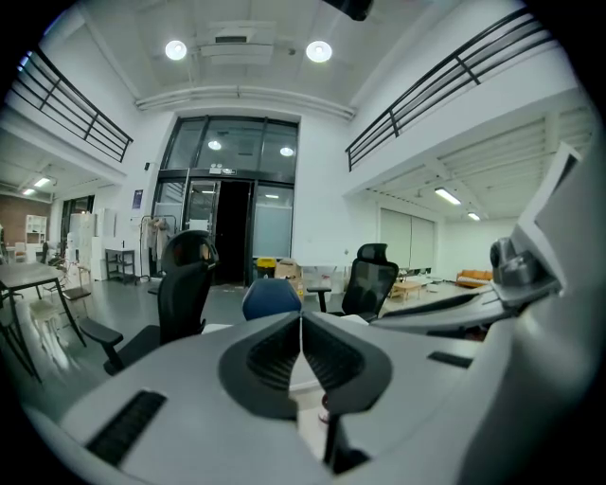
* **the point at <275, 281> range from camera:** 1.07 m
* **the point at <267, 213> depth value:** 3.22 m
* **camera range to the point at <266, 257>:** 3.21 m
* **further back: the point at <426, 239> or the point at <211, 186>:** the point at <426, 239>
* **the point at <329, 127> observed depth:** 3.29 m
* **the point at <370, 242> z distance from camera:** 3.61 m
